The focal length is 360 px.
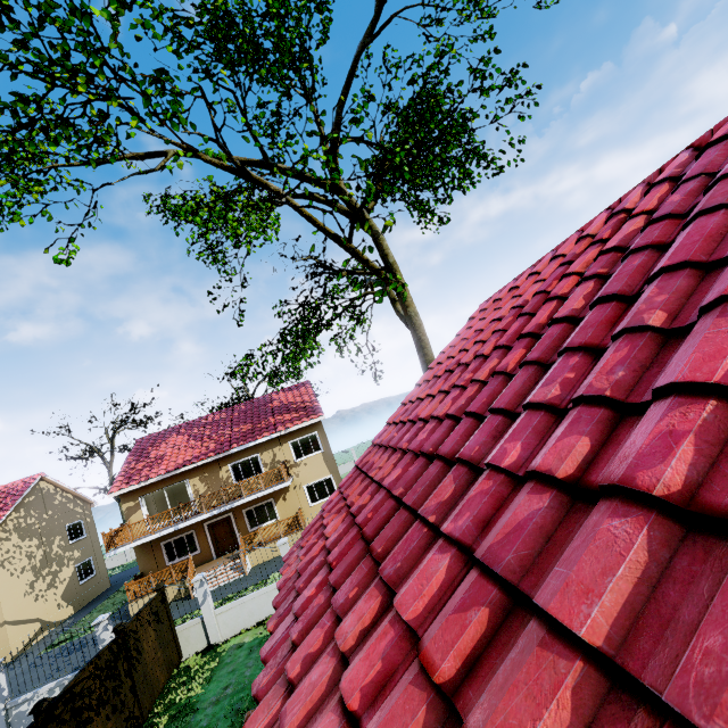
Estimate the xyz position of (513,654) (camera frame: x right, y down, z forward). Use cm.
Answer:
(52, 100, 126)

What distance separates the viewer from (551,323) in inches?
125

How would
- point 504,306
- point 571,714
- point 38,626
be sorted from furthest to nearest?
point 38,626 → point 504,306 → point 571,714

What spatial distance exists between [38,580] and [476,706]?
1307 inches

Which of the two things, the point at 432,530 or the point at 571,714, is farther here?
the point at 432,530

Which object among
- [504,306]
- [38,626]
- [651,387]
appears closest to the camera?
[651,387]

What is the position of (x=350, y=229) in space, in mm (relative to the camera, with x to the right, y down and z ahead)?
(-684, -7053, 19047)

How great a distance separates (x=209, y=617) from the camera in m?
12.9

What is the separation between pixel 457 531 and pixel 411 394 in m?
5.05

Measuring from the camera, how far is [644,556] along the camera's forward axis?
1.14m

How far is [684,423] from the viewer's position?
4.30 ft

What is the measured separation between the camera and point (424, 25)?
60.3ft

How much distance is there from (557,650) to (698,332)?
1380 millimetres

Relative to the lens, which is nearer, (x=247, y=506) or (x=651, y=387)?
(x=651, y=387)

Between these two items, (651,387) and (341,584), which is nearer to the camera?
(651,387)

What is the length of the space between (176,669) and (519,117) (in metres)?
25.7

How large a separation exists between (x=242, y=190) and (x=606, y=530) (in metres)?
21.9

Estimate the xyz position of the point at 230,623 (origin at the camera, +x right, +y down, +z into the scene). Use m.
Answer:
(-4.80, 9.34, 13.08)

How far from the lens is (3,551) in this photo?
71.3ft

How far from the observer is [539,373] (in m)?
2.83

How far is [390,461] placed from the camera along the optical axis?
4688 millimetres

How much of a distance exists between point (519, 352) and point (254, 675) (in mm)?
11858

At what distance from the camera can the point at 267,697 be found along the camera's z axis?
108 inches
